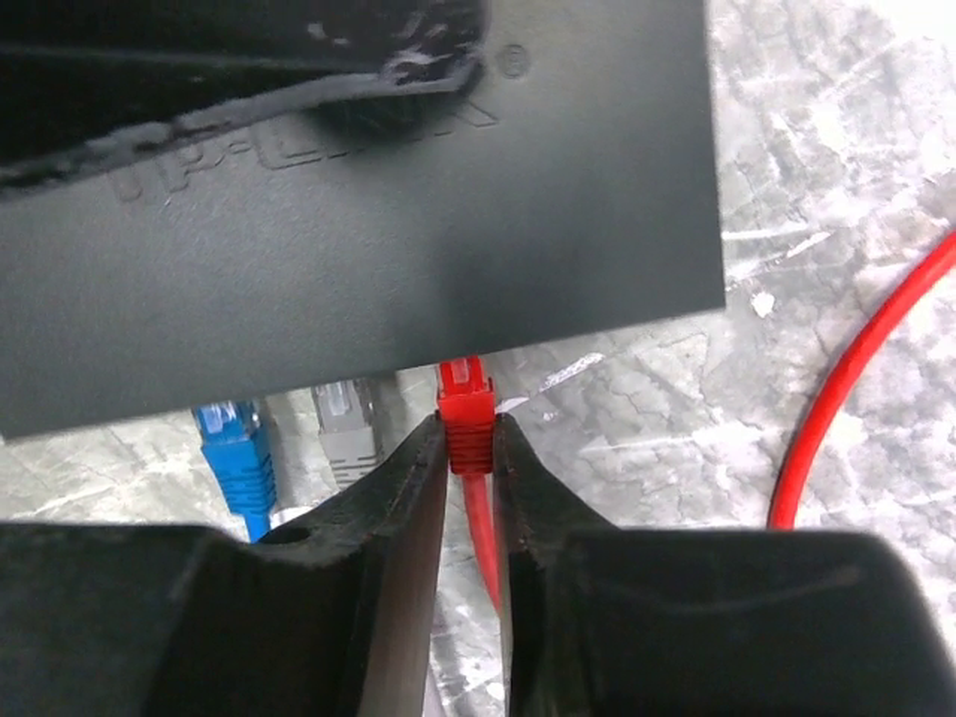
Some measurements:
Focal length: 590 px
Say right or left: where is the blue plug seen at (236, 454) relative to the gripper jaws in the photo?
left
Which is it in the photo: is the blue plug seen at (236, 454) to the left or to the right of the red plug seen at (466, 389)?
left
